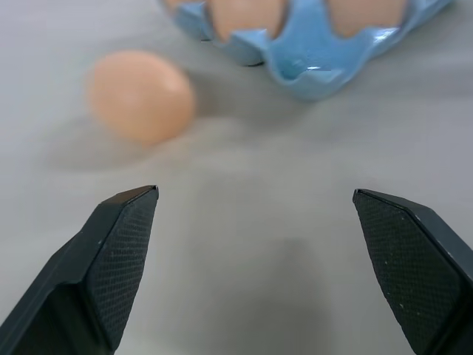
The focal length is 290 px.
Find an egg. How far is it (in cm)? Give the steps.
Location: (232, 15)
Endpoints: (212, 20), (284, 20)
Apparent size = 284 - 212 = 72 px
Actual size ≈ 3.9 cm
Depth = focal length * actual size / apparent size = 290 * 3.9 / 72 = 15.7 cm
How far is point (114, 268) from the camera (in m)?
0.067
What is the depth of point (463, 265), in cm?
5.8
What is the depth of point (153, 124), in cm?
13.2
